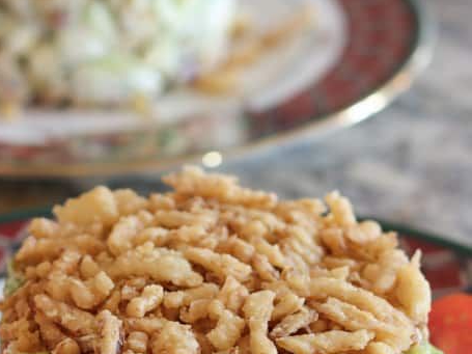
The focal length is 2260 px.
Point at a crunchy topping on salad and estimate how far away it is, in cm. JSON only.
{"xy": [218, 297], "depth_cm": 45.2}
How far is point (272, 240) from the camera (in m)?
0.475
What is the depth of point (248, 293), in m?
0.454
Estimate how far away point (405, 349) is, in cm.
44.9
